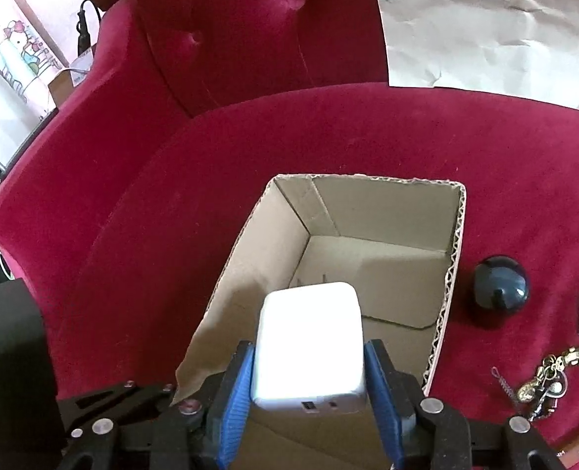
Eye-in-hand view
1. How far is the white blocky plastic charger at (310,347) located from the dark glossy ball at (500,291)? Tell me briefly.
Roughly 11.0 centimetres.
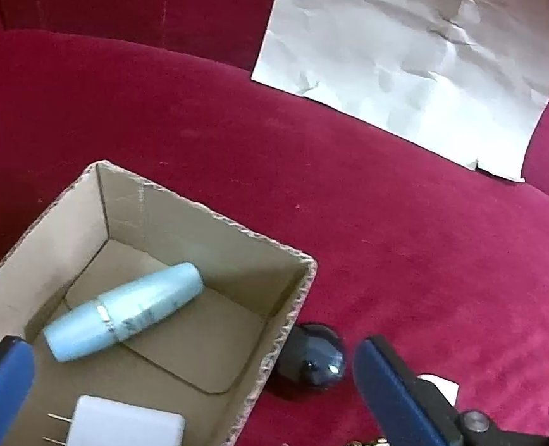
2. How far is the creased paper sheet at (425,41) located from the box at (204,224)? Tell me briefly.
Roughly 29.3 centimetres.
